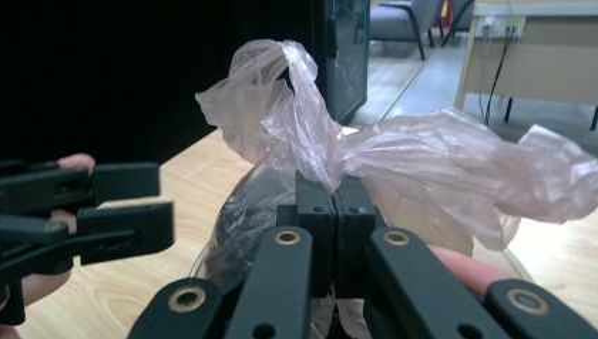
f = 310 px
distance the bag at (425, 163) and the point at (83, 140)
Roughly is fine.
46 in
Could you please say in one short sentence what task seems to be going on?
A gripper is pinching the top of a thin plastic bag on a table, perhaps to hold or lift it.
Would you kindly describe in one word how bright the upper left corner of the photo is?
Dark
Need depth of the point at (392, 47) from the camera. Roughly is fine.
136 in
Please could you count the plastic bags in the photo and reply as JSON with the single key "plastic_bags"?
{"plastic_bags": 1}
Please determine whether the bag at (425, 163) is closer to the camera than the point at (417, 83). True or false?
true
